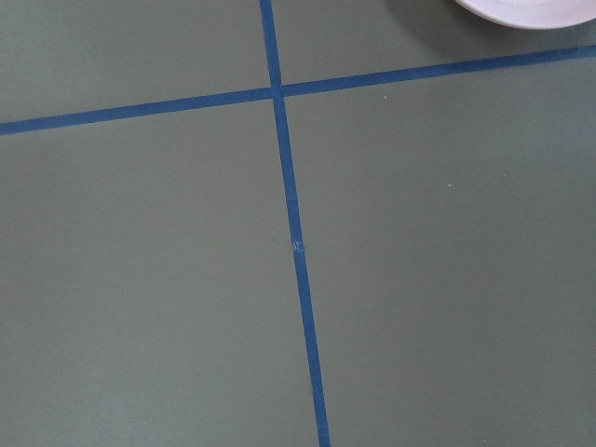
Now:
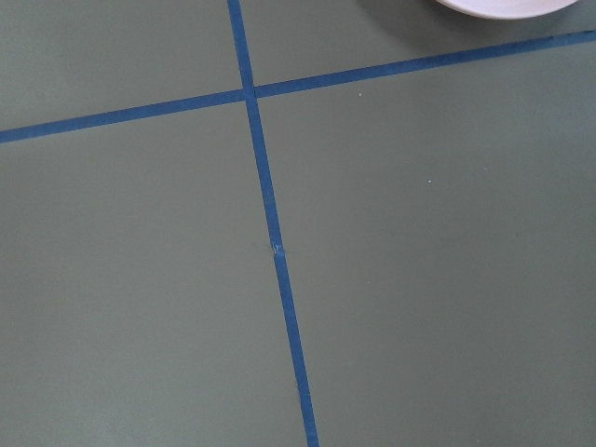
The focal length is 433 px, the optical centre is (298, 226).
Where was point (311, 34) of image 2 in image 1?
[340, 36]
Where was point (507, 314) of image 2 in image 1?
[519, 318]
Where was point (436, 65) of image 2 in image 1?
[461, 71]
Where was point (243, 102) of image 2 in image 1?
[270, 101]
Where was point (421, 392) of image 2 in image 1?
[431, 391]
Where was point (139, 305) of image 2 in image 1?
[160, 294]
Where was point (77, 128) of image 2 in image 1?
[108, 119]
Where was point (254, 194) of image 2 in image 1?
[277, 190]
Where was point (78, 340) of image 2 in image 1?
[100, 325]
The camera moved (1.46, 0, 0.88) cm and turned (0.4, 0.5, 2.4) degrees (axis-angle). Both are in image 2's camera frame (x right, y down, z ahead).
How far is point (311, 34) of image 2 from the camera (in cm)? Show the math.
Match in image 1: (340, 36)
Lens distortion: small
Corrected for the turn = (340, 36) rotated by (-0.4, -0.5, -2.4) degrees = (328, 38)
Parallax in x = 328 - 311 = 17 px
Pixels from centre = 328 - 298 = 30 px
Depth = (focal length * move right - pixels from centre * move ahead) / parallax = (433 * 1.46 - 30 * 0.88) / 17 = (632.18 - 26.4) / 17 = 605.78 / 17 = 35.6 cm
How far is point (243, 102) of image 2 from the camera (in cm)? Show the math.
Match in image 1: (270, 101)
Lens distortion: small
Corrected for the turn = (270, 101) rotated by (-0.4, -0.5, -2.4) degrees = (261, 106)
Parallax in x = 261 - 243 = 18 px
Pixels from centre = 261 - 298 = -37 px
Depth = (focal length * move right - pixels from centre * move ahead) / parallax = (433 * 1.46 - (-37) * 0.88) / 18 = (632.18 - (-32.56)) / 18 = 664.74 / 18 = 36.9 cm
